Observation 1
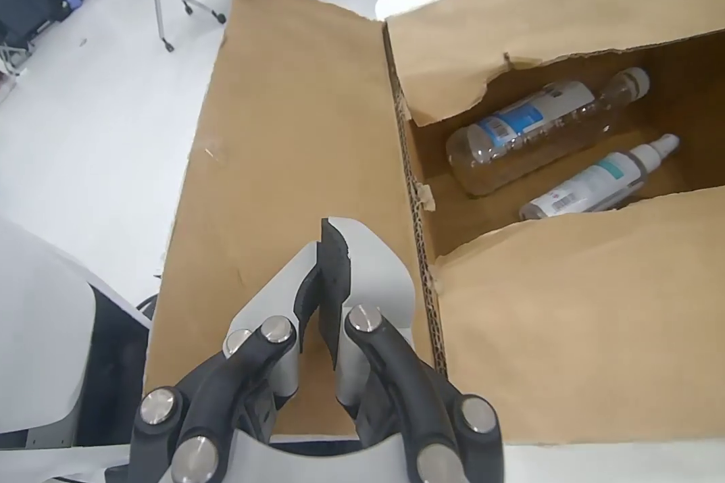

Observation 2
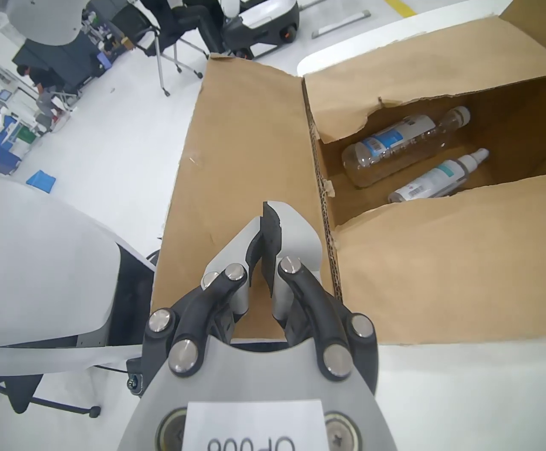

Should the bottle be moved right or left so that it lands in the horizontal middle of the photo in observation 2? Left.
